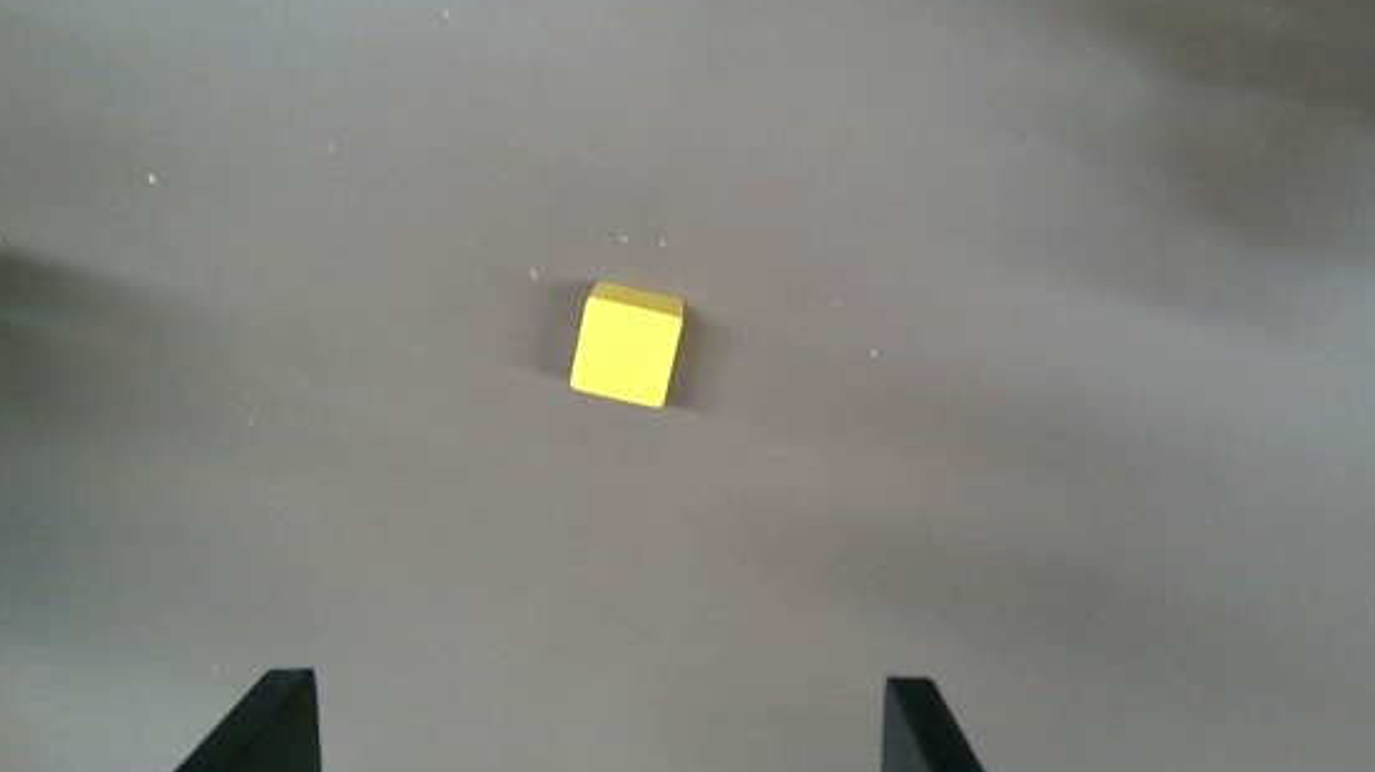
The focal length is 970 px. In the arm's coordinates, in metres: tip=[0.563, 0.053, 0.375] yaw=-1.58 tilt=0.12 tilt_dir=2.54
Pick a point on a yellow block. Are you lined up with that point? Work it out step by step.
Yellow block: pixel (631, 327)
Where the gripper would land: (692, 313)
Error right in the image ≈ -0.029 m
Error up in the image ≈ 0.002 m
Image right, in the arm's axes = (cos(yaw), sin(yaw)) = (cos(-1.58), sin(-1.58)) = (-0.009, -1.000)
Image up, in the arm's axes = (-sin(yaw), cos(yaw)) = (1.000, -0.009)
Move = error right · image right + error up · image up = -0.029 · (-0.009, -1.000) + 0.002 · (1.000, -0.009) = (0.002, 0.029) m
Target = tip + move = (0.563, 0.053) + (0.002, 0.029) = (0.565, 0.082) m
Distance to move = √(0.002² + 0.029²) = 0.029 m
Lined up (within 0.02 m)? 0.029 ≥ 0.02, so no
